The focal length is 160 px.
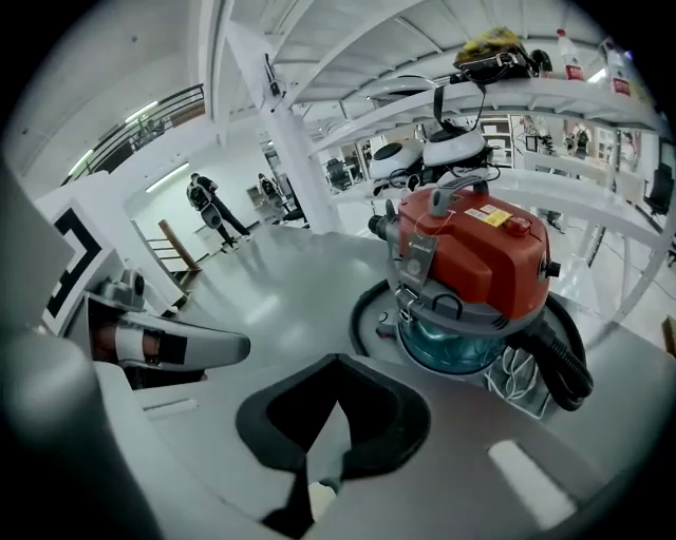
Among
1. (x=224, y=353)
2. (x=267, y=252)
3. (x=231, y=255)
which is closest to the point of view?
(x=224, y=353)

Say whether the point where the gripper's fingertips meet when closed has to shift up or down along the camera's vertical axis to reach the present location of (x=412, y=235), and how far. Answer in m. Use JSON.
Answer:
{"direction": "up", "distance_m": 0.111}

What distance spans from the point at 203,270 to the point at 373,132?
11.419 feet

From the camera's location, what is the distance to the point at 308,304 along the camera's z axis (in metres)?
0.81

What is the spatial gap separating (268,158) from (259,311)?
4.80 meters

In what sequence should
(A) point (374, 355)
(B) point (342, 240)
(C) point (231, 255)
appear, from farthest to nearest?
(C) point (231, 255), (B) point (342, 240), (A) point (374, 355)

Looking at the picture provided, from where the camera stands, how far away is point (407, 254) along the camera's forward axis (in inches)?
9.59

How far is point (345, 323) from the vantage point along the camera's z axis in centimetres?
63.1

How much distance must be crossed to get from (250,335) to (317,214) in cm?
109.6

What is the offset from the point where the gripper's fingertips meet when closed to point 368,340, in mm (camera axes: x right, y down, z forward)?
(113, 186, 431)

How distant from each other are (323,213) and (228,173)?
380.3 cm

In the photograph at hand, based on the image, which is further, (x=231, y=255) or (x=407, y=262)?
(x=231, y=255)

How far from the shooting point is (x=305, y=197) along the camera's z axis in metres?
1.30

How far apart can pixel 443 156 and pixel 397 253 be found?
579 millimetres

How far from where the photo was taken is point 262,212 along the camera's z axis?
12.926 feet

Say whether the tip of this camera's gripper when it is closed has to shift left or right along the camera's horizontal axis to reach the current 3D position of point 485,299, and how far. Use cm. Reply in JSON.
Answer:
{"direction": "right", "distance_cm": 20.0}

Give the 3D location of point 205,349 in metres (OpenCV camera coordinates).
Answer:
(-0.088, 0.051, 0.081)

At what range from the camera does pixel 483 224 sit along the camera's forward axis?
0.544 feet

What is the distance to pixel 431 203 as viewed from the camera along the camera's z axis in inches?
8.07

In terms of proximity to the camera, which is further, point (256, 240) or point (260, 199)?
point (260, 199)

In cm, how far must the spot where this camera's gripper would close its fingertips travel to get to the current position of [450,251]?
19.4

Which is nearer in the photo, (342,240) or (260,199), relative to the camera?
(342,240)

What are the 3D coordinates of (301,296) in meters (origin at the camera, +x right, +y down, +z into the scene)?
(-0.208, 0.135, 0.881)

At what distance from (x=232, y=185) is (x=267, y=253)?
10.619 feet

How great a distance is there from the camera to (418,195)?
277 mm

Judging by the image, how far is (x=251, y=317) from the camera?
0.89 metres

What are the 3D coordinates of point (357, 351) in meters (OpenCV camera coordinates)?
(0.065, 0.265, 0.502)
